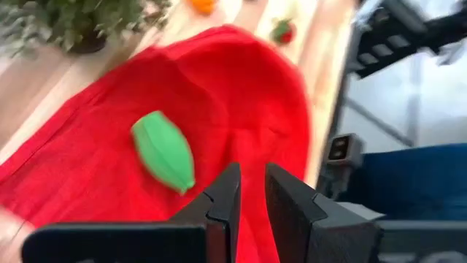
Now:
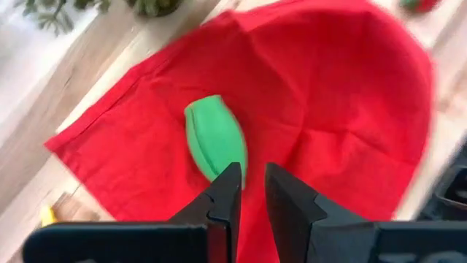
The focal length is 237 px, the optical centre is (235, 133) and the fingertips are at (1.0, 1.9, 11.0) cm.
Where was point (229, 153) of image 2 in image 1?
[181, 156]
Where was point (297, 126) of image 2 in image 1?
[225, 128]
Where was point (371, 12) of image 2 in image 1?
[257, 43]
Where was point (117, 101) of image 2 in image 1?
[56, 132]
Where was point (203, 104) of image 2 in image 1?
[149, 119]
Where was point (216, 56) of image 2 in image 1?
[149, 82]
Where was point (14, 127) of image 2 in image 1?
out of view
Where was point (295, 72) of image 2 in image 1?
[216, 88]
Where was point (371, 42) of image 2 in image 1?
[262, 63]
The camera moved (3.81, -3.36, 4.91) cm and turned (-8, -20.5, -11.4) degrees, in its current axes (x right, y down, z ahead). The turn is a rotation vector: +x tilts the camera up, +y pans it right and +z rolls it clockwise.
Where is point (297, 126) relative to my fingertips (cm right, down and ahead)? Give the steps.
Match in image 1: (225, 128)
Lens distortion: small
Without the rotation = (225, 128) rotated by (8, 20.5, 11.4) degrees = (317, 100)
Shift in y = 100 - 126 = -26 px
Pixels from centre = 100 - 133 = -33 px
Depth = (focal length * move down - pixels from centre * move ahead) / shift = (237 * (-3.36) - (-33) * 4.91) / (-26) = (-796.32 - (-162.03)) / (-26) = -634.29 / (-26) = 24.4 cm
Right of the camera = (x - centre x) * depth / focal length = (297 - 235) * 24.4 / 237 = 6.4 cm
Down from the camera = (y - centre y) * depth / focal length = (126 - 133) * 24.4 / 237 = -0.7 cm
Offset = (right, down, depth) - fingertips = (6.4, -0.7, 24.4) - (1.0, 1.9, 11.0) = (5.4, -2.6, 13.4) cm
Between the fingers? no
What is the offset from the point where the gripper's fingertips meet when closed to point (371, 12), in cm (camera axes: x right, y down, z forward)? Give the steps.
Match in image 1: (257, 43)
Lens distortion: small
Without the rotation = (257, 43) rotated by (8, 20.5, 11.4) degrees = (380, 5)
Shift in x = 380 - 371 = 9 px, too small to triangulate
Depth by eye ~ 23.3 cm
Right of the camera ~ 13.5 cm
Down from the camera ~ -12.0 cm
Offset = (right, down, depth) - fingertips = (13.5, -12.0, 23.3) - (1.0, 1.9, 11.0) = (12.5, -13.9, 12.3) cm
Between the fingers? no
